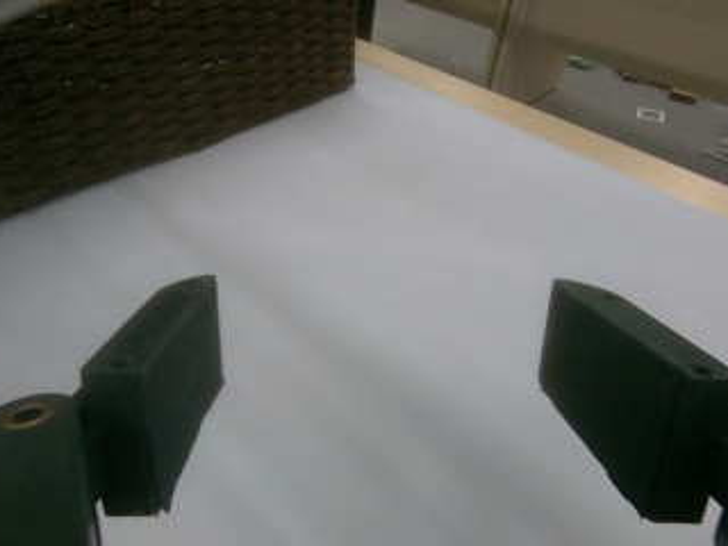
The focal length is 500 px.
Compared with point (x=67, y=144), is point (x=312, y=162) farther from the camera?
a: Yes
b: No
a: Yes
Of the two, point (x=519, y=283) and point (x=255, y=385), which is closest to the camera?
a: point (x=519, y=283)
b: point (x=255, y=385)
b: point (x=255, y=385)
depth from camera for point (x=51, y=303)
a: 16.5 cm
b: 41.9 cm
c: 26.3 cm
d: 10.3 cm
c: 26.3 cm
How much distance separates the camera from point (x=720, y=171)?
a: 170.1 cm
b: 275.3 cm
a: 170.1 cm
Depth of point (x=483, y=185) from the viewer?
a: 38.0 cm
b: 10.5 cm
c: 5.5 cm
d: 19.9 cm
a: 38.0 cm
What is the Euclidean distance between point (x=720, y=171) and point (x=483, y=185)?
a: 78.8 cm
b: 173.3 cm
b: 173.3 cm
